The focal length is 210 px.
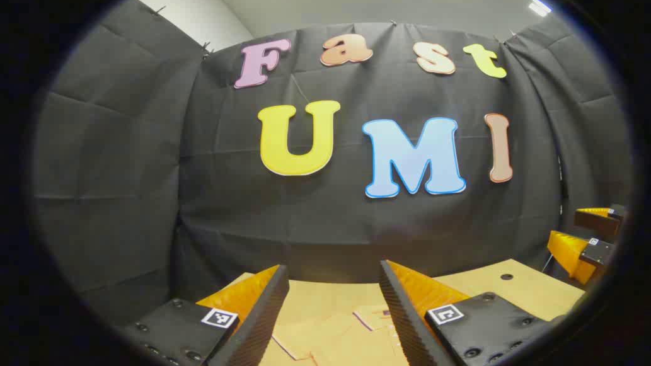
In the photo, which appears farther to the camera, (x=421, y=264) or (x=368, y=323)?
(x=421, y=264)

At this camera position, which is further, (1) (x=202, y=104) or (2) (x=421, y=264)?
(1) (x=202, y=104)

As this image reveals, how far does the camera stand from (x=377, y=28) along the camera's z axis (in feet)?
2.111

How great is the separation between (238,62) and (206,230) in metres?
0.920

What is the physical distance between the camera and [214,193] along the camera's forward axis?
2.474ft

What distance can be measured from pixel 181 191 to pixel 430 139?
110.9 cm

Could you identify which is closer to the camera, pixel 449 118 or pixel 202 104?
pixel 449 118

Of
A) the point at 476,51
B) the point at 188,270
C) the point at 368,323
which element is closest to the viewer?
the point at 368,323

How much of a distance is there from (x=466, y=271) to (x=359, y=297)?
1.498 feet

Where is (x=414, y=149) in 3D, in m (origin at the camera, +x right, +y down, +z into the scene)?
(0.311, -0.130, 0.643)

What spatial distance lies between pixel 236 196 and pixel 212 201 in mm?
133

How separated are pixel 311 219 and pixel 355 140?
35.1 centimetres

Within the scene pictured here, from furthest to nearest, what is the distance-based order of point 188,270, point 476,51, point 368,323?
point 188,270
point 476,51
point 368,323

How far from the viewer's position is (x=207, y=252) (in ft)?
2.517

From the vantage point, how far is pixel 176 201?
816mm

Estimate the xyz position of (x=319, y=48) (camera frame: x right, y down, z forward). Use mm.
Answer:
(-33, -664, 693)

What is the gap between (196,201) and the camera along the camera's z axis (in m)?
0.770

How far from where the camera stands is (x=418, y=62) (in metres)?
0.631

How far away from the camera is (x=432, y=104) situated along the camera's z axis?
633mm

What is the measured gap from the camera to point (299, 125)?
27.87 inches

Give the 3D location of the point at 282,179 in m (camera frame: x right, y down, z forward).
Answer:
(-0.157, -0.012, 0.713)

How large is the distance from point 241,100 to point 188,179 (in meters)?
0.477

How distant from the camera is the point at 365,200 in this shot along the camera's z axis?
2.227ft
